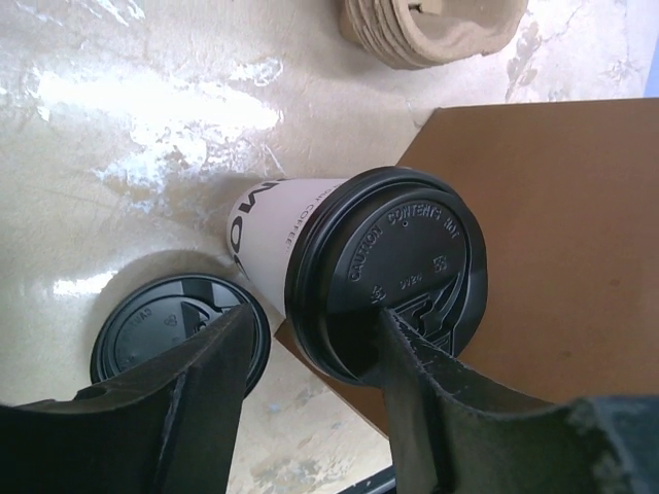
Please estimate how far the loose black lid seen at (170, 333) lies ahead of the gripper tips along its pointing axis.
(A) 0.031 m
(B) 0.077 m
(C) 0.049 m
A

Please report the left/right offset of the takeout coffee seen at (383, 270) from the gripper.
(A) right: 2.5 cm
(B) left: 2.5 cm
A

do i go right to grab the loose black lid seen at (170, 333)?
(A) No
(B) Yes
A

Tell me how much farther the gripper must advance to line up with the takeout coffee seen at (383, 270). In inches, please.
0.3 in.

